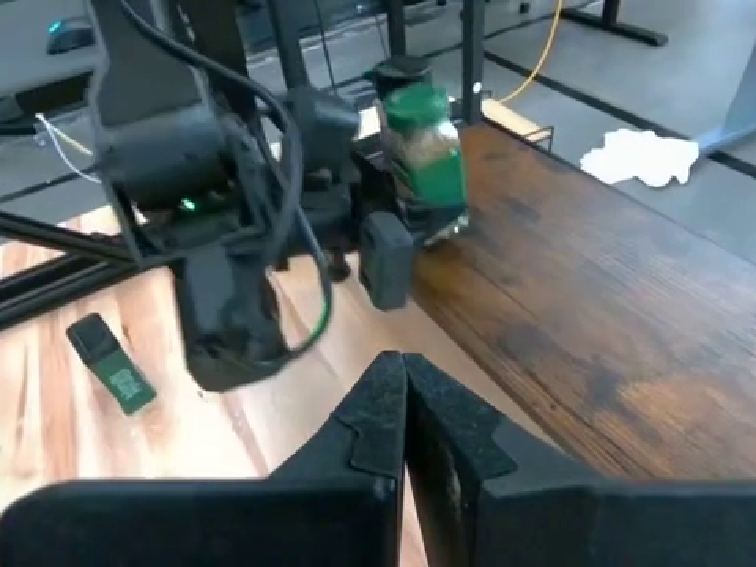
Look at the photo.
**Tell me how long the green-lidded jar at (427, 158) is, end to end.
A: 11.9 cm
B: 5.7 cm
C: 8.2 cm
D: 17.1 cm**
C

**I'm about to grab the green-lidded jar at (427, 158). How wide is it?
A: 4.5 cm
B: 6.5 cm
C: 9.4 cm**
A

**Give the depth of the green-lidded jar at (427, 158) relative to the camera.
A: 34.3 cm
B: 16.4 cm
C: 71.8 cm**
A

